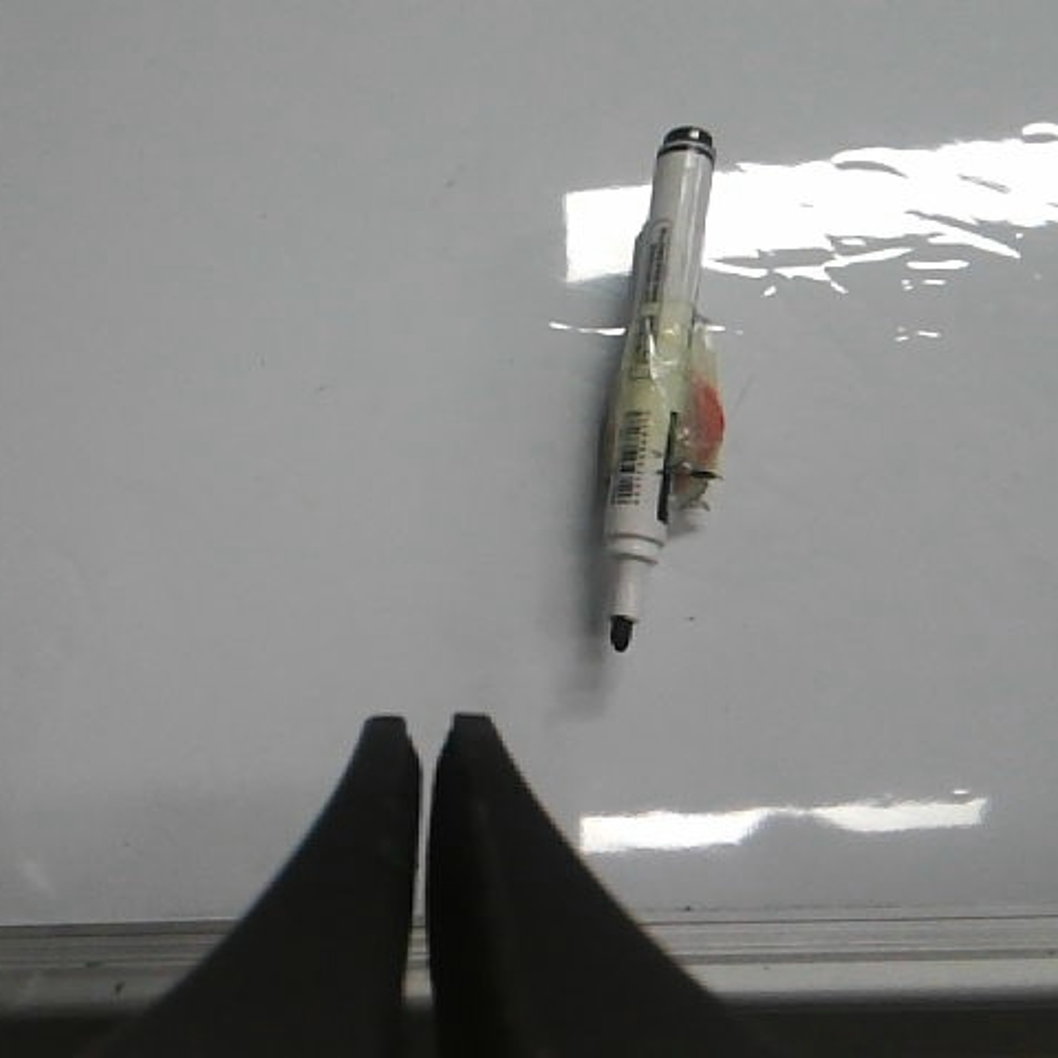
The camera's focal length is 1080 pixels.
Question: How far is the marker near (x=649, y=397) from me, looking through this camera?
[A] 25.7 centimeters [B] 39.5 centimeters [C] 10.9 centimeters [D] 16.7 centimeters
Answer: A

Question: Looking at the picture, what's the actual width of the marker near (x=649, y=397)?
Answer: 1.7 centimeters

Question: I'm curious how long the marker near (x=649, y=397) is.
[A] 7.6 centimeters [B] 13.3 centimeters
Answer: B

